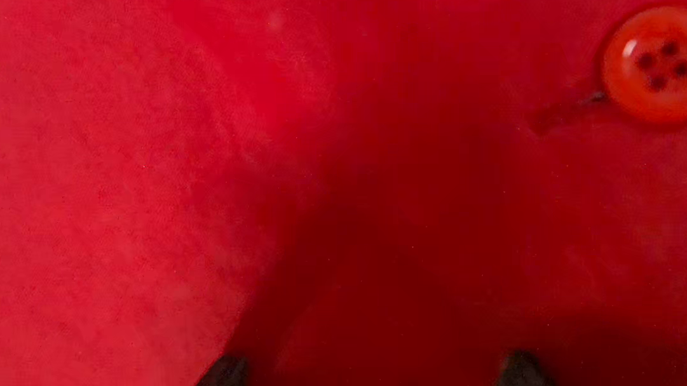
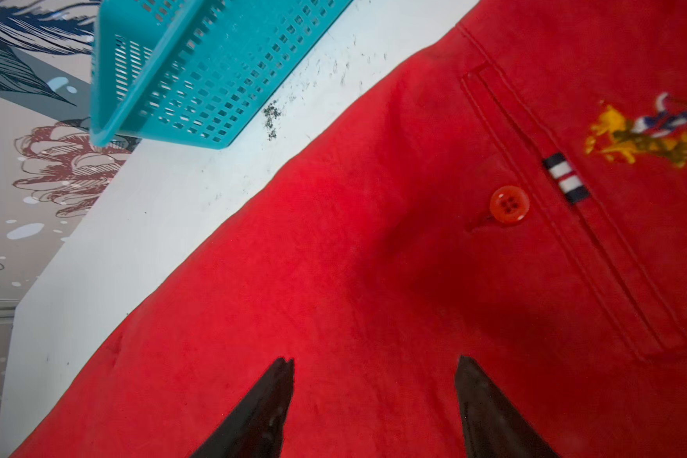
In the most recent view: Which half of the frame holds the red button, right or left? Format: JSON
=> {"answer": "right"}
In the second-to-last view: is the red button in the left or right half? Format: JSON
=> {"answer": "right"}
